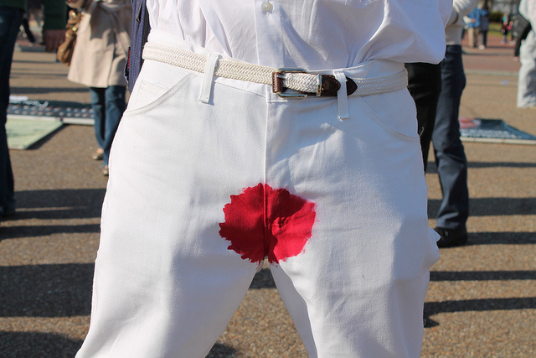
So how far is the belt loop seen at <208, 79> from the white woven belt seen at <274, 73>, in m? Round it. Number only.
0.09
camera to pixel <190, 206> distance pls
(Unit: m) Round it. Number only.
1.15
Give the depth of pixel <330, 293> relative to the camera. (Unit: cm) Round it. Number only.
116
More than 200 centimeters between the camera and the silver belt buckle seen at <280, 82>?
No.
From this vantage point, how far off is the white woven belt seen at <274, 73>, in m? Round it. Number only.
1.14
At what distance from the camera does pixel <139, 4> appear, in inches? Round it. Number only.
50
